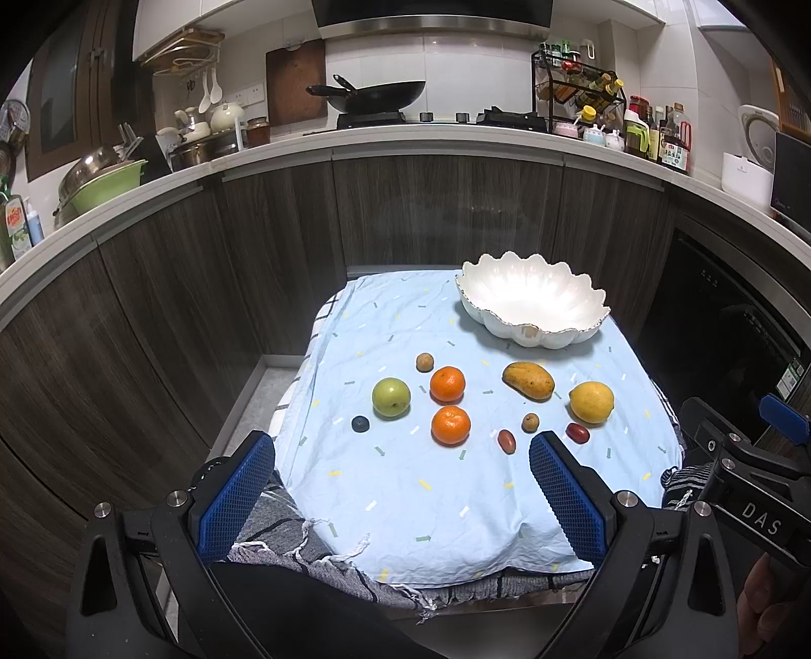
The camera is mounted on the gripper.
Q: If the gripper fingers can only open to 4.1 in, is the green apple narrow enough to fit between them? Reply YES or NO.
A: YES
Q: The wok is where the lemon has to end up. Which way does it move, left or right?
A: left
Q: left or right: which way does the mango go to reach the wok?
A: left
Q: To place the white scalloped bowl near 532,299 at the light blue cloth near 406,486, which direction across the image would it travel, left or right?
A: left
Q: The blueberry is where the white scalloped bowl near 532,299 has to end up. Which way does it move, left or right?
A: left
